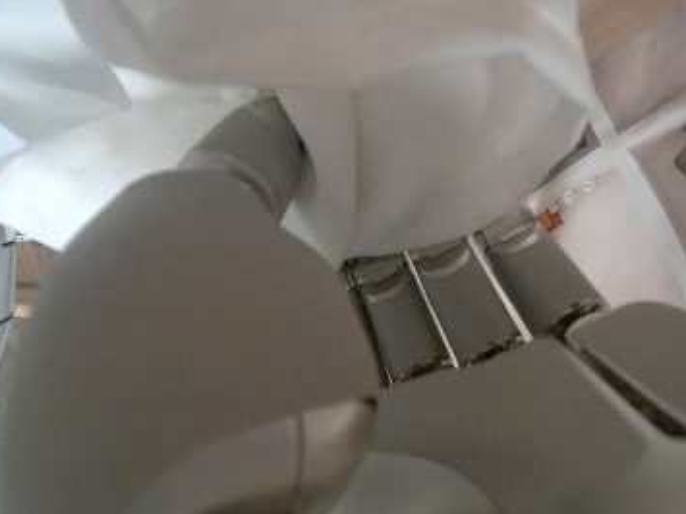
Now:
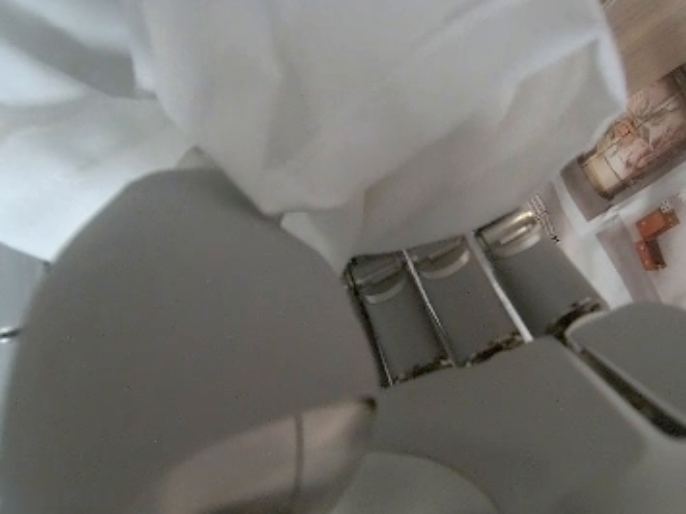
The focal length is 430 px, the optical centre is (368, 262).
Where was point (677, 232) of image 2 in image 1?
[561, 231]
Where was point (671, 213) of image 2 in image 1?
[556, 214]
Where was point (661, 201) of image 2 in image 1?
[549, 204]
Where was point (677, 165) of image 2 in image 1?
[560, 172]
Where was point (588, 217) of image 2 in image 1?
hidden
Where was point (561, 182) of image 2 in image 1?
hidden
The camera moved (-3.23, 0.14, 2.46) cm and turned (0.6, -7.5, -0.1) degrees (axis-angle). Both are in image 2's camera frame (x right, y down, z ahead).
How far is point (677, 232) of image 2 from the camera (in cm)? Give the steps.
Same point in image 1: (561, 231)
Lens distortion: small
Corrected for the turn = (561, 231) rotated by (-0.6, 7.5, 0.1) degrees = (633, 234)
Parallax in x = 633 − 677 = -44 px
Pixels from centre = 633 − 368 = 265 px
Depth = (focal length × move right − pixels from centre × move ahead) / parallax = (430 × (-3.23) − 265 × 2.46) / (-44) = (-1388.9 − 651.9) / (-44) = -2040.8 / (-44) = 46.4 cm
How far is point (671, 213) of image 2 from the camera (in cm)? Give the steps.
Same point in image 1: (556, 214)
Lens distortion: small
Corrected for the turn = (556, 214) rotated by (-0.6, 7.5, 0.1) degrees = (627, 216)
Parallax in x = 627 − 671 = -44 px
Pixels from centre = 627 − 368 = 259 px
Depth = (focal length × move right − pixels from centre × move ahead) / parallax = (430 × (-3.23) − 259 × 2.46) / (-44) = (-1388.9 − 637.14) / (-44) = -2026.04 / (-44) = 46.0 cm
